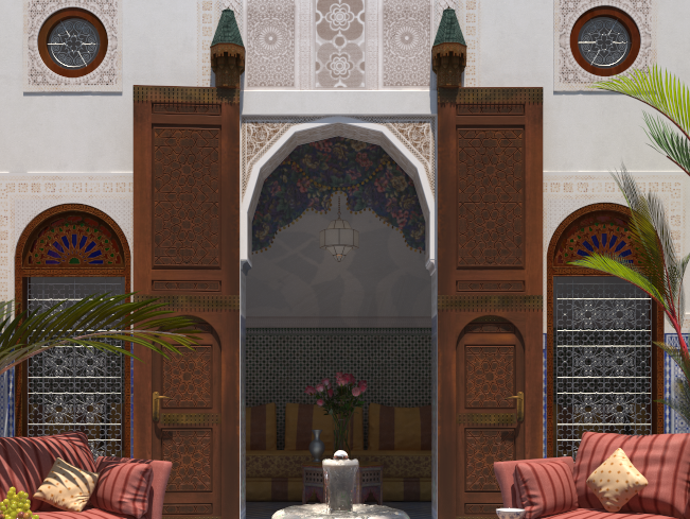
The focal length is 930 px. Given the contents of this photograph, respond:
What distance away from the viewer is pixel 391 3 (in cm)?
540

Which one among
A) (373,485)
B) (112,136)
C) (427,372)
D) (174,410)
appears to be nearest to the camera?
(174,410)

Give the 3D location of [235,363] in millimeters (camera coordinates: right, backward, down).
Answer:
(-595, -5031, 565)

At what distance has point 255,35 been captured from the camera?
5.37m

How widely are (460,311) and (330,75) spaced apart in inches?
58.6

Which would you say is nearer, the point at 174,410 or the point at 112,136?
the point at 174,410

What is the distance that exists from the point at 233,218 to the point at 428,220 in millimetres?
1084

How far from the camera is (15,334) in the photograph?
14.2 feet

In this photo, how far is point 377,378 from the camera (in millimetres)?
7380

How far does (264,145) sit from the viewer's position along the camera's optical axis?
17.3ft

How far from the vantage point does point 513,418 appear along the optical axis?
5003 millimetres

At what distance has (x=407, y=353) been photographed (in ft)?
24.3

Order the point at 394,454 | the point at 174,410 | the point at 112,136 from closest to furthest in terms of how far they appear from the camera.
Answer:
the point at 174,410, the point at 112,136, the point at 394,454

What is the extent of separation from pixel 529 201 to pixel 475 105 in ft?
1.96

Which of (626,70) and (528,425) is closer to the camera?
(528,425)

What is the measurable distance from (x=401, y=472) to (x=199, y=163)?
276 cm

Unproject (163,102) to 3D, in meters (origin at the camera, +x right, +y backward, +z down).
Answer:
(-0.98, -5.21, -0.84)

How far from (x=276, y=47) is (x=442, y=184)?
1.20 m

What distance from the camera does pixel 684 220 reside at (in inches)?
206

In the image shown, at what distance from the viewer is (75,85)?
5328 millimetres

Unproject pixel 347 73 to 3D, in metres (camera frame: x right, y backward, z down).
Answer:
(0.01, -5.34, -1.01)

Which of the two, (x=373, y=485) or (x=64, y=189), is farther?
(x=373, y=485)

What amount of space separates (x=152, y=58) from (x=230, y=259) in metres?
1.21
